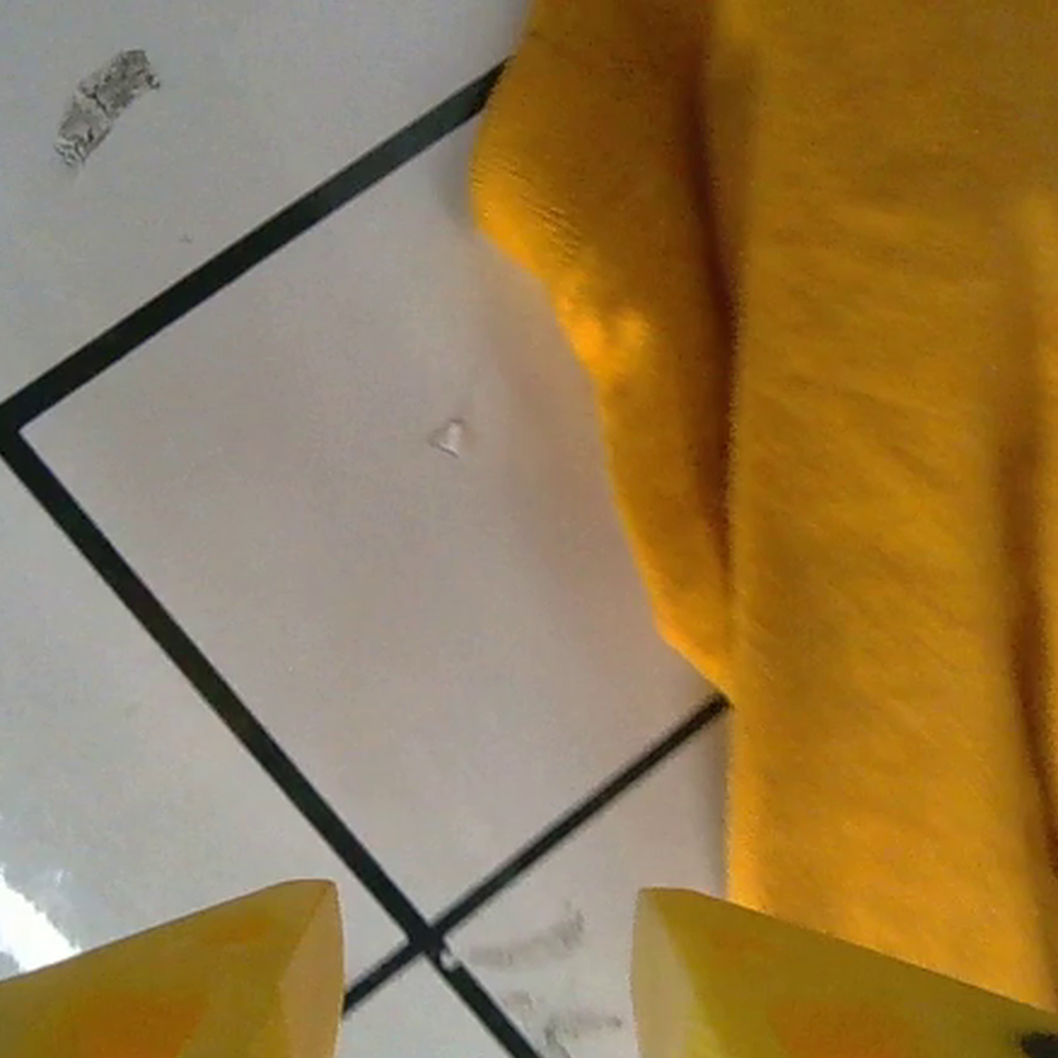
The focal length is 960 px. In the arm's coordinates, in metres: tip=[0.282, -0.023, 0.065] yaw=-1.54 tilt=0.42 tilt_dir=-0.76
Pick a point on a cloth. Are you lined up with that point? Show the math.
Cloth: pixel (894, 269)
Spot straight below the gripper: (376, 750)
Error right in the picture ≈ 0.060 m
Error up in the picture ≈ 0.068 m
Picture right, in the arm's axes = (cos(yaw), sin(yaw)) = (cos(-1.54), sin(-1.54)) = (0.031, -1.000)
Picture up, in the arm's axes = (-sin(yaw), cos(yaw)) = (1.000, 0.031)
Move = error right × picture right + error up × picture up = 0.060 × (0.031, -1.000) + 0.068 × (1.000, 0.031) = (0.070, -0.058) m
New position = tip + move = (0.282, -0.023) + (0.070, -0.058) = (0.352, -0.081) m
Distance to move = √(0.070² + (-0.058)²) = 0.091 m
Lined up (within 0.02 m)? 0.091 ≥ 0.02, so no
